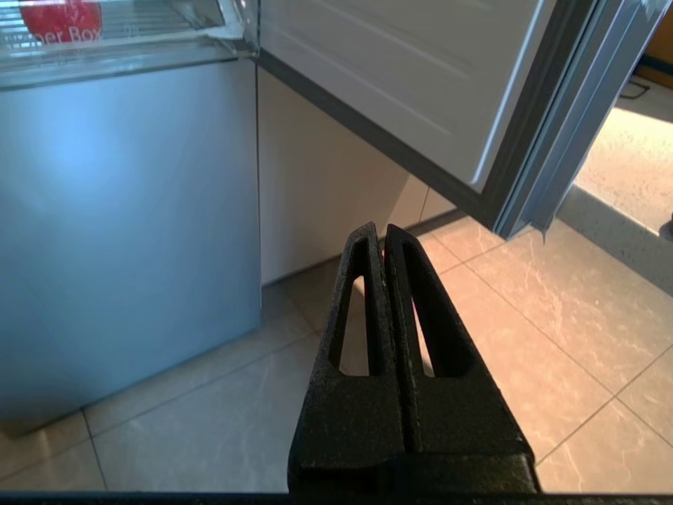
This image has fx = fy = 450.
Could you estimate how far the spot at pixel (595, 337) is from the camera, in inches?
56.3 in, roughly.
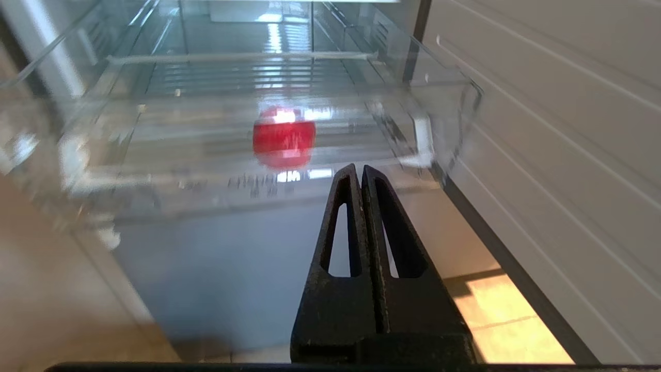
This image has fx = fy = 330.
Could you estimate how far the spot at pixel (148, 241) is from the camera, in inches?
25.0 in, roughly.
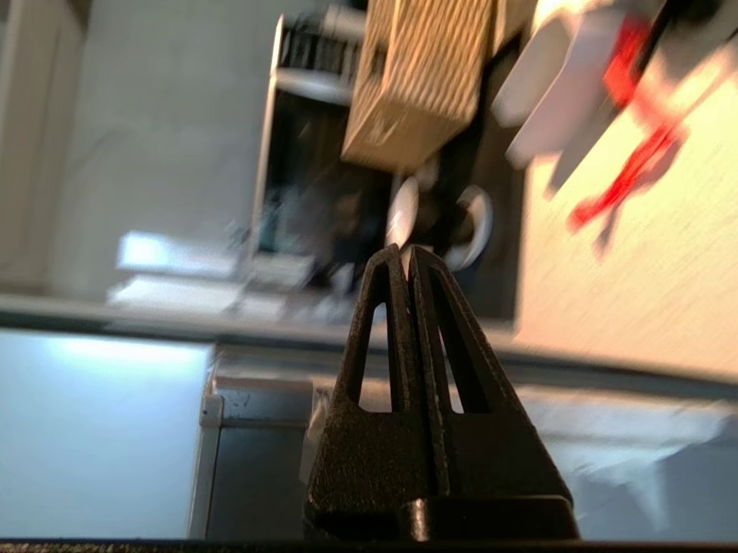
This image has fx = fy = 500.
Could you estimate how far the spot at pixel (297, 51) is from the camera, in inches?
37.1 in, roughly.
